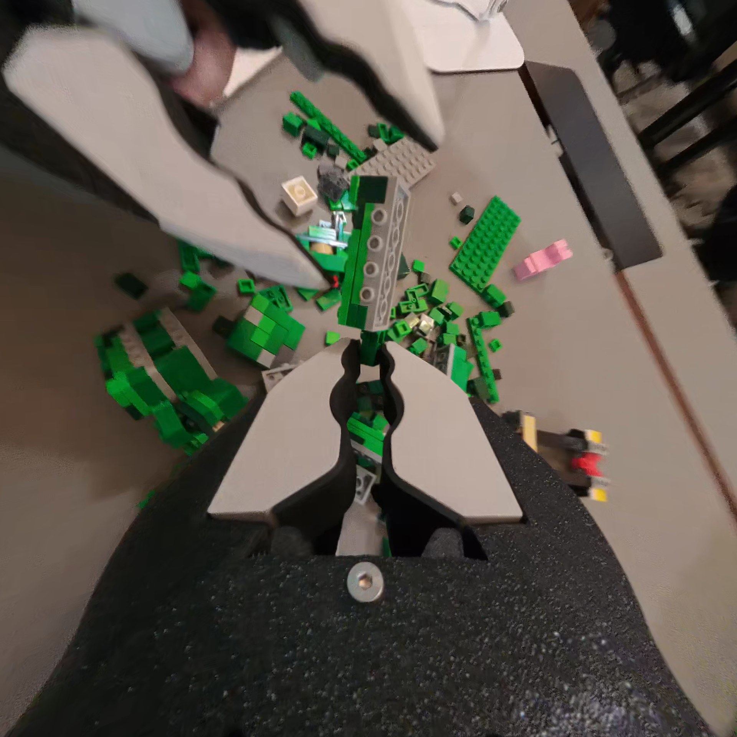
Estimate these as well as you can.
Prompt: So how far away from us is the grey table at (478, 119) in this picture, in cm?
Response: 28.9 cm

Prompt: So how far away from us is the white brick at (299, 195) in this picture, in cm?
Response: 19.0 cm

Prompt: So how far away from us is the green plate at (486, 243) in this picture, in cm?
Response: 25.2 cm

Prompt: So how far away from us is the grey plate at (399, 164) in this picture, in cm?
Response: 23.2 cm

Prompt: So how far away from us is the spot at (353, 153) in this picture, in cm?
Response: 22.2 cm

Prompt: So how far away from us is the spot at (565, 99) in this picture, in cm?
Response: 35.6 cm

